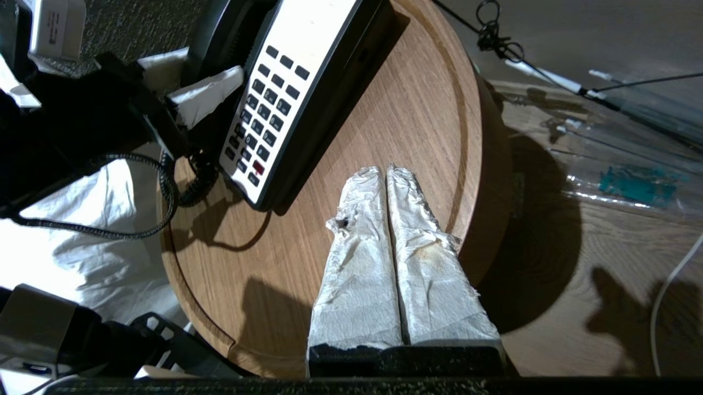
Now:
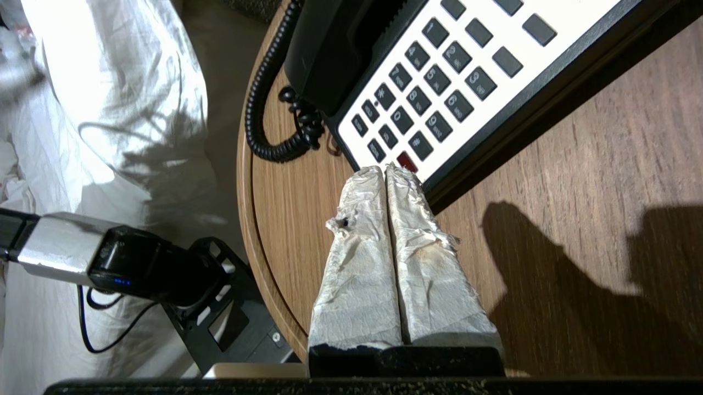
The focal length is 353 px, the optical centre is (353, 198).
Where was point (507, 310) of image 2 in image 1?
hidden
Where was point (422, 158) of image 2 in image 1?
[266, 160]
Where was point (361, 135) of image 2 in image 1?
[233, 160]
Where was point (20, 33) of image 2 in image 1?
out of view
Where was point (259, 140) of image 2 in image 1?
[172, 193]
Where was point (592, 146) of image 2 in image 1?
[361, 132]
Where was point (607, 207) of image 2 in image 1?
[375, 163]
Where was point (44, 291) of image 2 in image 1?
out of view
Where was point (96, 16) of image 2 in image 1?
hidden
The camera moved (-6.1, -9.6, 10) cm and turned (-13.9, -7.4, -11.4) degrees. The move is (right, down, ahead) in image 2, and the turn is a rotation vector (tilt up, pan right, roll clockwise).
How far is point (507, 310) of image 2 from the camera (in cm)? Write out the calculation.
Match in image 1: hidden, so can't triangulate
Depth by eye ~ 20.6 cm
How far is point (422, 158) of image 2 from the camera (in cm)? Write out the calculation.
Match in image 1: (266, 160)
Lens distortion: small
Without the rotation = (266, 160) rotated by (13.9, 7.4, 11.4) degrees = (327, 59)
Parallax in y = 59 - 158 = -99 px
Pixels from centre = 59 - 198 = -139 px
Depth = (focal length * move down - pixels from centre * move ahead) / parallax = (353 * (-9.6) - (-139) * 10) / (-99) = (-3388.8 - (-1390)) / (-99) = -1998.8 / (-99) = 20.2 cm
